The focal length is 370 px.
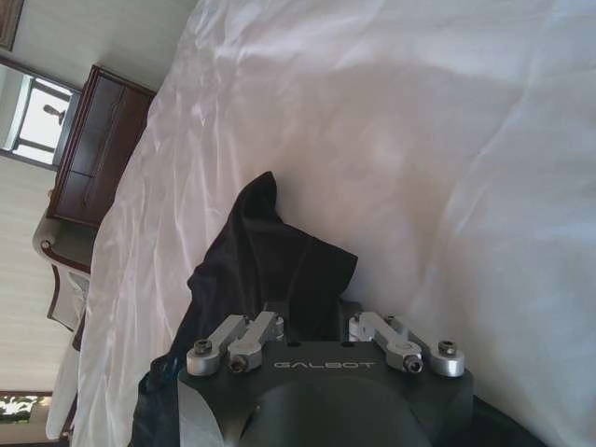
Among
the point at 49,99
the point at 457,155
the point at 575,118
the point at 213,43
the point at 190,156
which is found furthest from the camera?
the point at 49,99

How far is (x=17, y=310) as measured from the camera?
127.57 inches

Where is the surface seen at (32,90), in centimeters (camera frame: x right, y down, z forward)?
(-195.8, -98.4, 265.2)

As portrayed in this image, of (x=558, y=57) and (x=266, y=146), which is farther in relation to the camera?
(x=266, y=146)

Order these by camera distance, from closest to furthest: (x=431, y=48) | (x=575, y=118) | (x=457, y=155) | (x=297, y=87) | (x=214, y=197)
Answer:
1. (x=575, y=118)
2. (x=457, y=155)
3. (x=431, y=48)
4. (x=297, y=87)
5. (x=214, y=197)

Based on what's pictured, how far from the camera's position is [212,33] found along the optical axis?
78.5 cm

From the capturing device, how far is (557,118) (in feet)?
0.500

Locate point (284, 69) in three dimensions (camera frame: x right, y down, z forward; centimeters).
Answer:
(-1.5, -16.8, 39.7)

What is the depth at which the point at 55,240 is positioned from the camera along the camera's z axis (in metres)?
2.540

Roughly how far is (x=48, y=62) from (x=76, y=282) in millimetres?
1639

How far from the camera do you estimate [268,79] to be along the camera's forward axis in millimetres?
428

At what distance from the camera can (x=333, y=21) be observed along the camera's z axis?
0.321 metres

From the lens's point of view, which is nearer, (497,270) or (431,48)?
(497,270)

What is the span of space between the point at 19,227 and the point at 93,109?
1329 mm

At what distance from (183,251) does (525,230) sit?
1.404 ft

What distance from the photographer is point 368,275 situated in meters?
0.217

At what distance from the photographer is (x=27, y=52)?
2586 mm

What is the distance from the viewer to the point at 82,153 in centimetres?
256.3

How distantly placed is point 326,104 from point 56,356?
430.6cm

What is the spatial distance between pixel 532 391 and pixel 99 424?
0.678 meters

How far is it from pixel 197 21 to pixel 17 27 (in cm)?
229.2

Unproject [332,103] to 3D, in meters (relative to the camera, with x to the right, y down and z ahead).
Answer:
(0.028, -0.098, 0.298)

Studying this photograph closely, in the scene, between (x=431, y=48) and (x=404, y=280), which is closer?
(x=404, y=280)
